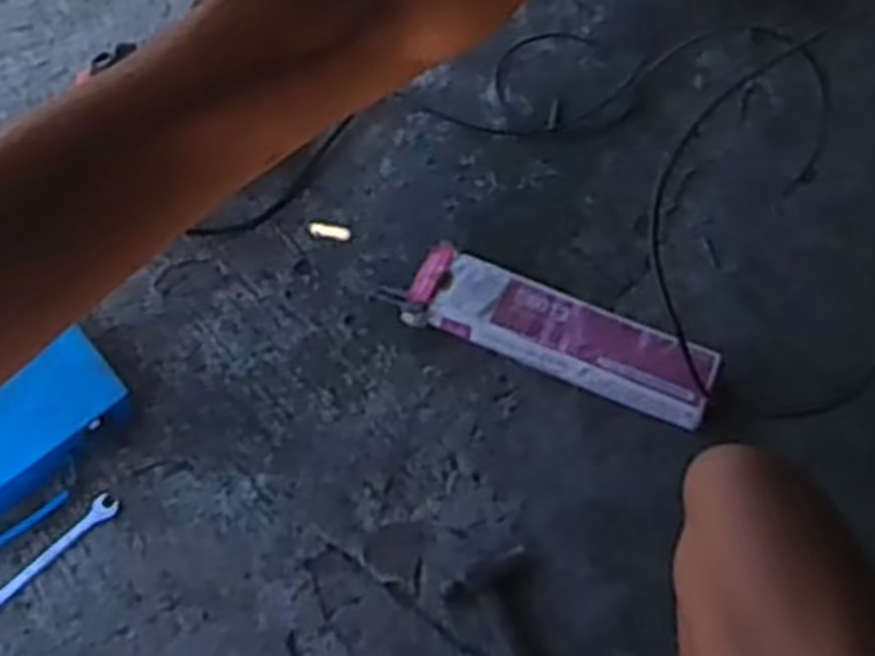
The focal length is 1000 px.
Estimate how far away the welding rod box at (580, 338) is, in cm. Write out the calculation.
Edge pixels: (413, 278), (710, 395)
Actual size ≈ 34.3 cm
Apparent size = √((710 - 413)² + (395 - 278)²) = 319 px
Distance from the camera = focal length · actual size / apparent size = 1000 · 34.3 / 319 = 107.5 cm
